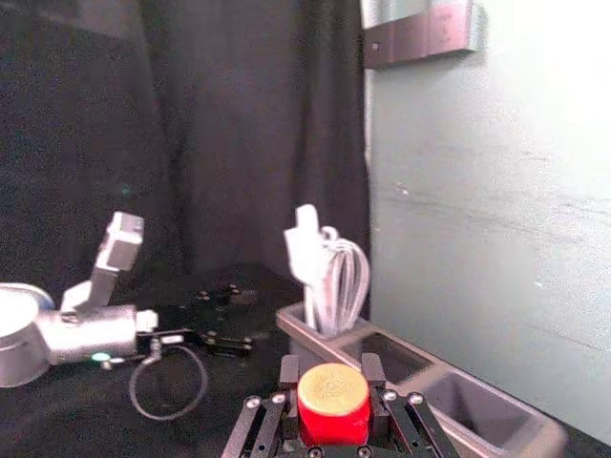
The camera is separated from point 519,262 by 72.4 centimetres.
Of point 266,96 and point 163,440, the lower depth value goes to point 163,440.
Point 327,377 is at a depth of 13.4 centimetres.
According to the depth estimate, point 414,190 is 88.1 centimetres from the camera.
